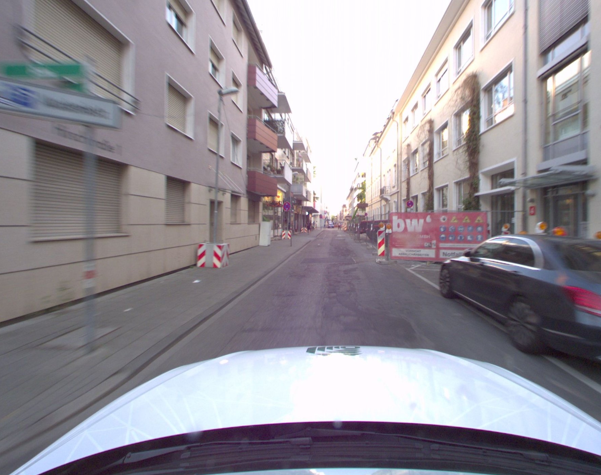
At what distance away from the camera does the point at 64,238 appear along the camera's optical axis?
19.7 ft

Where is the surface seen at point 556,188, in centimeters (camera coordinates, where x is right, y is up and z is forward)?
(841, 158, 1005)

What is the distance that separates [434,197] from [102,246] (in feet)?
67.0

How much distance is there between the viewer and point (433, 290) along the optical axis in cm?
756

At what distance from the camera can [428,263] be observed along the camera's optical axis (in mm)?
12048

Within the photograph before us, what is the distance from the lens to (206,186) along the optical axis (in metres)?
12.2

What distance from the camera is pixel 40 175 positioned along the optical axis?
580cm

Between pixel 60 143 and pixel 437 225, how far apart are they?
35.4 ft

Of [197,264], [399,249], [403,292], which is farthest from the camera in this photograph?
[399,249]

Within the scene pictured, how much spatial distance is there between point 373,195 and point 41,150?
54758 mm

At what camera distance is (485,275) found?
4870 millimetres

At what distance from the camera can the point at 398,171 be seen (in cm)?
3415

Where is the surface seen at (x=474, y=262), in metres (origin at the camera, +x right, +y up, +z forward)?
(2.98, -0.42, 5.41)

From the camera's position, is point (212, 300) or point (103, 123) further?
point (212, 300)

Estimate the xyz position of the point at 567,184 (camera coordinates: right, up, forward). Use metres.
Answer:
(7.71, 1.51, 8.80)

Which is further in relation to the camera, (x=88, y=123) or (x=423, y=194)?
(x=423, y=194)

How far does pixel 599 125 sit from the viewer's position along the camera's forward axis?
25.5ft

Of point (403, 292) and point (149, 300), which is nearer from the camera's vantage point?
point (149, 300)

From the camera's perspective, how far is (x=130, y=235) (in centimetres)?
789

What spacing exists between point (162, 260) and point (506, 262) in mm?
8223

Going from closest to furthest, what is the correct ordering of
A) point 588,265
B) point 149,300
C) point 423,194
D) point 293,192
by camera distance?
point 588,265, point 149,300, point 423,194, point 293,192

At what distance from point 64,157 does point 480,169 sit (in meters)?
15.6

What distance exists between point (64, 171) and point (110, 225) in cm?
161
